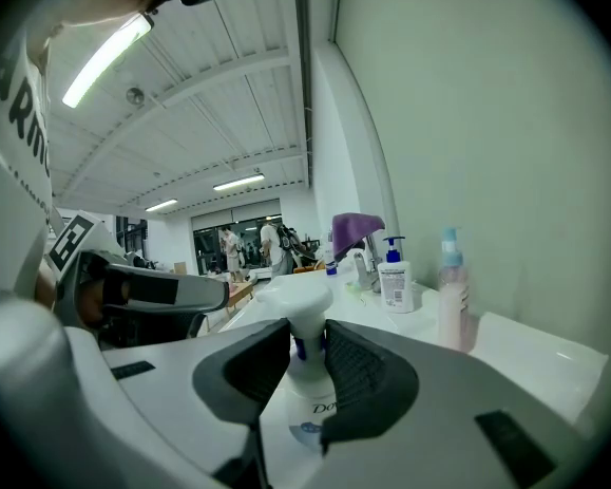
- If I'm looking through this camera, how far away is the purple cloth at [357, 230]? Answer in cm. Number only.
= 45.4
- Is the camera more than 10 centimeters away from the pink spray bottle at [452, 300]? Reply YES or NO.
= YES
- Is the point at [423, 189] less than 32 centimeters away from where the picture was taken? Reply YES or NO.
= NO
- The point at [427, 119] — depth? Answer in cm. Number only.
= 36.2
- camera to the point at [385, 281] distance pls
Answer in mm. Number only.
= 320
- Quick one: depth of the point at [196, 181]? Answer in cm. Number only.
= 287.2
